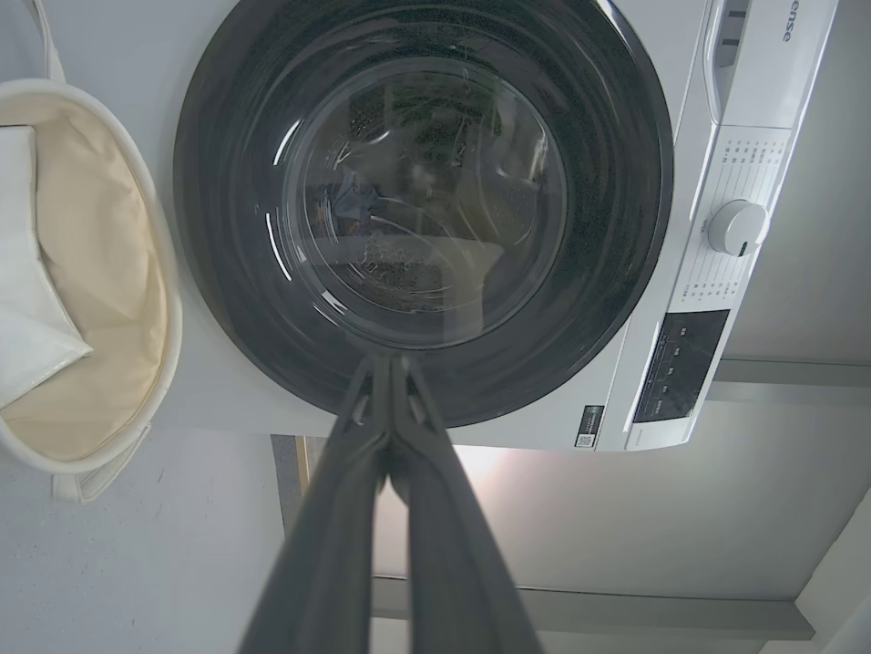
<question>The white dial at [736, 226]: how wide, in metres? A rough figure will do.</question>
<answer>0.04</answer>
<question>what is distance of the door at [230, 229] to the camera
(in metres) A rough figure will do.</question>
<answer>0.46</answer>
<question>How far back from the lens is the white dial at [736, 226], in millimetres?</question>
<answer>418</answer>
